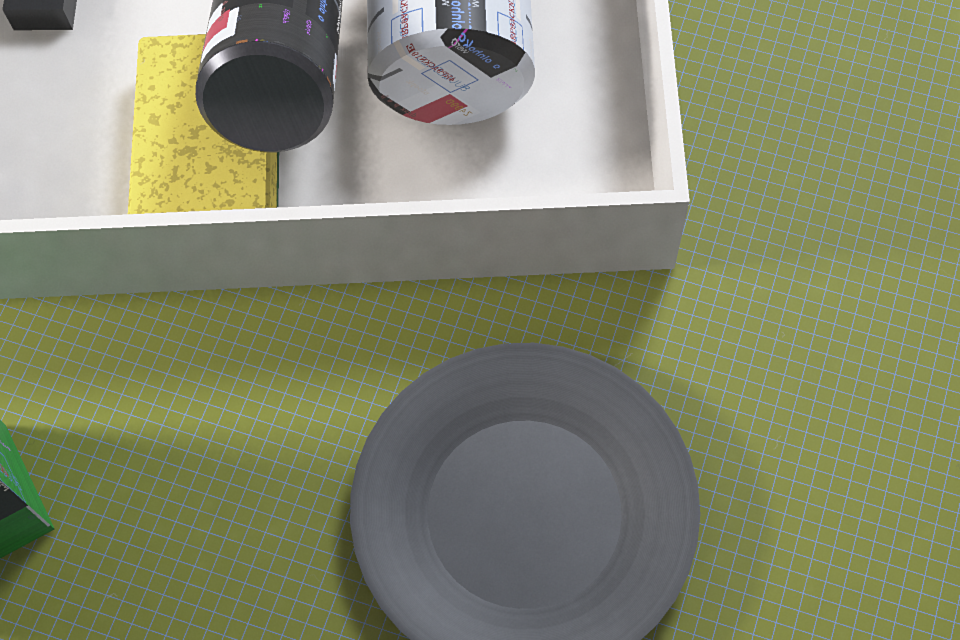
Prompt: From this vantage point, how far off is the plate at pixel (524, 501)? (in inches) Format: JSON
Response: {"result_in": 28.1}

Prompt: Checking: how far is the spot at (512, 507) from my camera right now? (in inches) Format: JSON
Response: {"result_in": 28.0}

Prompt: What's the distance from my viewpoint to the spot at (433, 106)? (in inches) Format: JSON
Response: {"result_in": 30.6}

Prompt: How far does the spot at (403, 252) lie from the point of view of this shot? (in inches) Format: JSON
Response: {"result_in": 29.0}

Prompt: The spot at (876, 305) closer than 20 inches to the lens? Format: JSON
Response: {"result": false}

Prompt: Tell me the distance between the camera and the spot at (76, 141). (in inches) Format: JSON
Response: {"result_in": 31.6}

